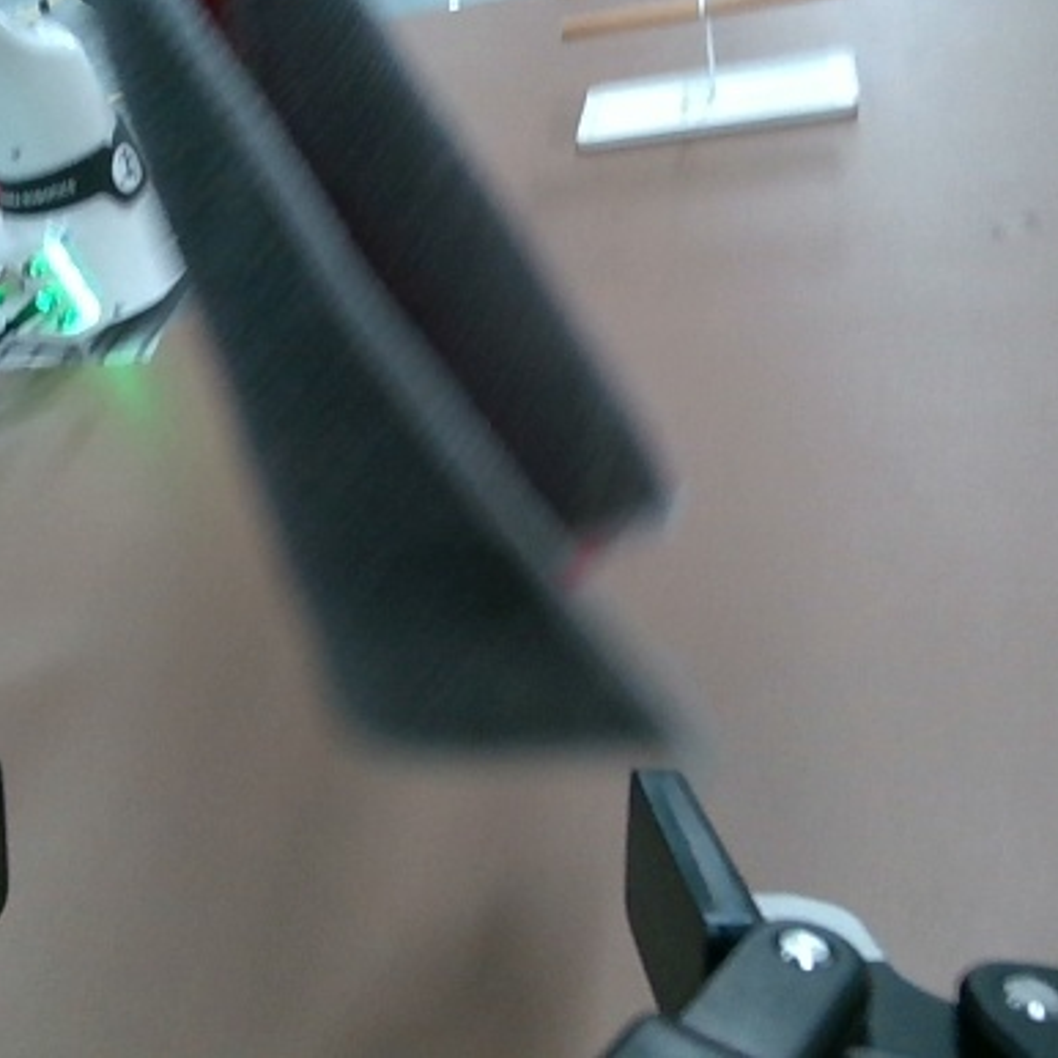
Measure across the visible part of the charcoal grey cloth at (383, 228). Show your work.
Real span ≈ 6.4 cm
Edges: (198, 296), (484, 192)
Apparent span = √((484 - 198)² + (296 - 192)²) = 304 px
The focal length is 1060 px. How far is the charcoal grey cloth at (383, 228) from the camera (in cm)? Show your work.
Depth = focal length · real span / apparent span = 1060 · 6.4 / 304 = 22.3 cm
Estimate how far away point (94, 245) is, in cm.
90.3
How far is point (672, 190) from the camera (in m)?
0.86
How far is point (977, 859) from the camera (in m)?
0.40
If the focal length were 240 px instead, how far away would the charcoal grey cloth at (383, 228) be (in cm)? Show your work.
Depth = focal length · real span / apparent span = 240 · 6.4 / 304 = 5.1 cm
